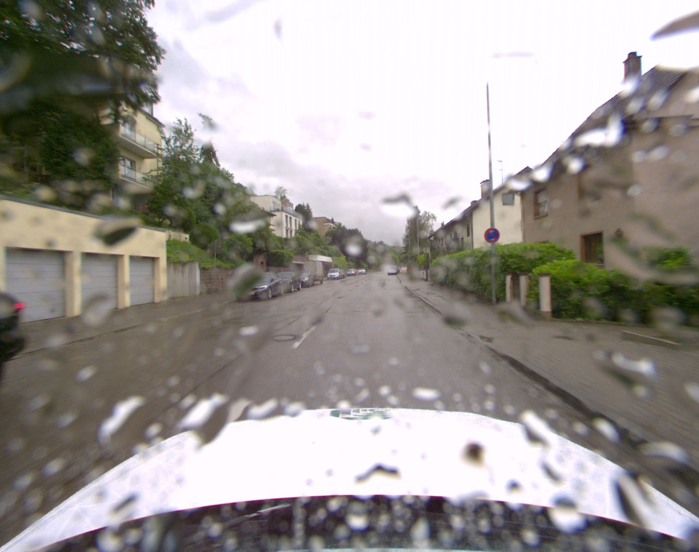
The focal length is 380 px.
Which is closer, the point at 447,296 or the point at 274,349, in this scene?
the point at 274,349

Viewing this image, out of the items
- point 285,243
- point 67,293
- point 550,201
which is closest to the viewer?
point 67,293

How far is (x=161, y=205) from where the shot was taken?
89.2 feet

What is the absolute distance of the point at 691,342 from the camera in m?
5.87

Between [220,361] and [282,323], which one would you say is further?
[282,323]

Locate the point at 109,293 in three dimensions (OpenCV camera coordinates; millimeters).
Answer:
(-10019, 702, 15965)

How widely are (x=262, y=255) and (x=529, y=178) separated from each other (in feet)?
83.7

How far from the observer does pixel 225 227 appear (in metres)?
38.6

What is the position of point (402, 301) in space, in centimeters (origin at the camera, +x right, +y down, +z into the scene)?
(222, 107, 1594)

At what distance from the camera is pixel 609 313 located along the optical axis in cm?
1108

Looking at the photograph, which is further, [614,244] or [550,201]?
[550,201]

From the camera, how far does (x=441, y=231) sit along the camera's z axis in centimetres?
5847

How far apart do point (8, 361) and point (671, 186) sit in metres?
18.4

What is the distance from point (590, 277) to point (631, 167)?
5.77m

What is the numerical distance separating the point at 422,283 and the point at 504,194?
2031 centimetres

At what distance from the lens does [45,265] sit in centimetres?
1264

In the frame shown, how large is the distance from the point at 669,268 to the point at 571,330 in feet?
15.9

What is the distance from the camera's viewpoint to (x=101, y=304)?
15354mm

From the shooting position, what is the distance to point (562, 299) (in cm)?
1060

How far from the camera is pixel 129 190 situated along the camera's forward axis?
32.3 m

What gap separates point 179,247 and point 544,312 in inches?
907

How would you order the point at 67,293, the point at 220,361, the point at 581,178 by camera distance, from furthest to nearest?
the point at 581,178, the point at 67,293, the point at 220,361

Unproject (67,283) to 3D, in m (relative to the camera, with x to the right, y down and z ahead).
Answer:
(-9.95, 0.27, 13.51)
